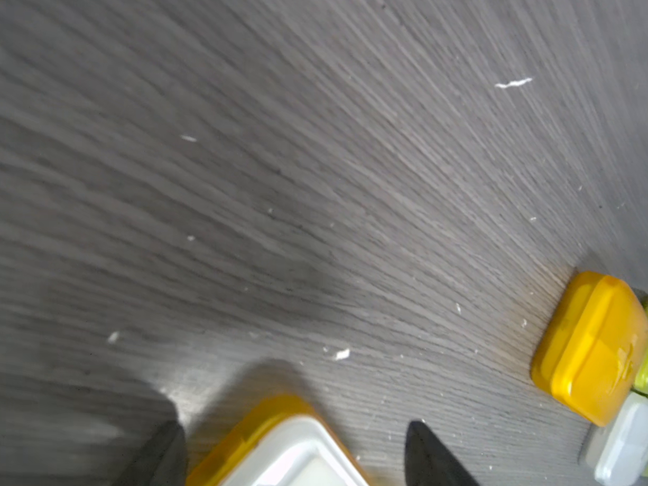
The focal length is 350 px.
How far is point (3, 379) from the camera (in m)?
0.073
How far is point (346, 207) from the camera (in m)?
0.108
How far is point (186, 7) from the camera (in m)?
0.075
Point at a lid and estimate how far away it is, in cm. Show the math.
Location: (620, 446)
Opposite edges: (600, 483), (644, 396)
Apparent span = sqrt((644 - 600)**2 + (483 - 396)**2) = 97 px
Physical span ~ 7.0 cm
Depth = focal length * physical span / apparent span = 350 * 7.0 / 97 = 25.3 cm
